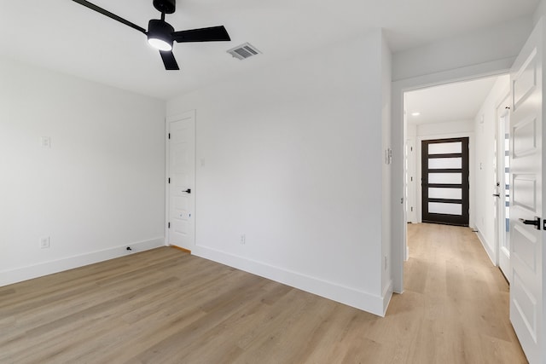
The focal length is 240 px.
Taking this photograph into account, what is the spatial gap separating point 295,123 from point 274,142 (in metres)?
0.36

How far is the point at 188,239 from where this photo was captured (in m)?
3.88

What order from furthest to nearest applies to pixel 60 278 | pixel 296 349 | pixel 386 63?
pixel 60 278
pixel 386 63
pixel 296 349

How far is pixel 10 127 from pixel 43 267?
5.64 ft

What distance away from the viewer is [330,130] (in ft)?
8.02

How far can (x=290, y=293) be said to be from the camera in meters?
2.53

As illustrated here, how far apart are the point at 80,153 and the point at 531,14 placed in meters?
5.07

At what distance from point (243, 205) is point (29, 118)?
111 inches

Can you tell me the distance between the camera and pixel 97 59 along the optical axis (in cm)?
274

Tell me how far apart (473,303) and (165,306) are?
2.98 m

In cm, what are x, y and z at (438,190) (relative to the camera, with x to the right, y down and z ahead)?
(435, 22, 623)

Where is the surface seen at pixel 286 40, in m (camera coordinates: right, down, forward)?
(0.13, -1.41, 2.36)

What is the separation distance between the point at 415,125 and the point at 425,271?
4.63 m

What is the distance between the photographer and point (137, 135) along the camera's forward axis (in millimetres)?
3928

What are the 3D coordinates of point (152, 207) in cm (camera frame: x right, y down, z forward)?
(-210, 45, 414)

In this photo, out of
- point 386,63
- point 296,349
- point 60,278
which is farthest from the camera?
point 60,278

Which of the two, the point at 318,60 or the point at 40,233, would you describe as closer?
the point at 318,60

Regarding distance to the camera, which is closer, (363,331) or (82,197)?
(363,331)

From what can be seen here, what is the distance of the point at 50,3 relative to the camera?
1.85 m

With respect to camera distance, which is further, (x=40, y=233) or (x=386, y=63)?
(x=40, y=233)

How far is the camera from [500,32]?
205 centimetres

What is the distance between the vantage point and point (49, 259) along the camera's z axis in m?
3.05

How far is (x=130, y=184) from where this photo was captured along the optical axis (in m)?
3.86
